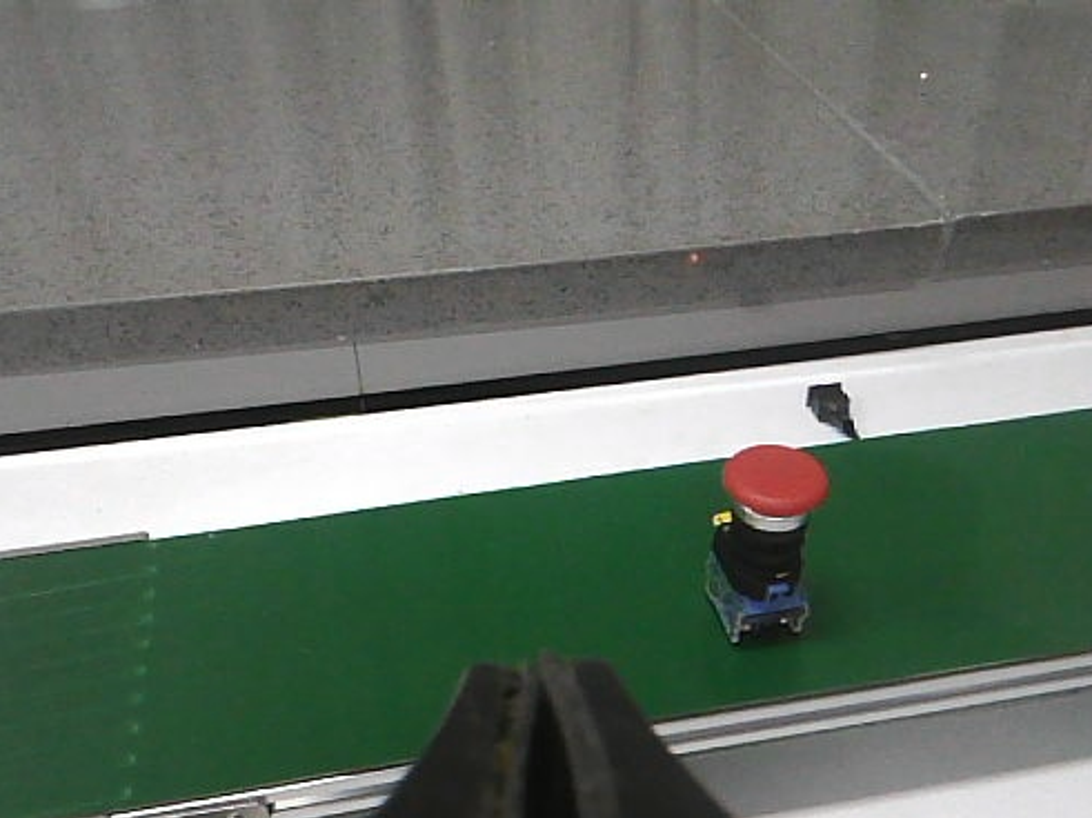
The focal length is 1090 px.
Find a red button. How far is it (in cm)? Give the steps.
Position in the image: (775, 479)
Edge pixels: (723, 481), (828, 481)
Size in pixels = 828 - 723 = 105 px
Real size ≈ 3.8 cm
Depth = focal length * real size / size in pixels = 1090 * 3.8 / 105 = 39.4 cm
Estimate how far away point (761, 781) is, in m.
0.465
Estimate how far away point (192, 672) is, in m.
0.432
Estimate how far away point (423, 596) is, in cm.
46.2
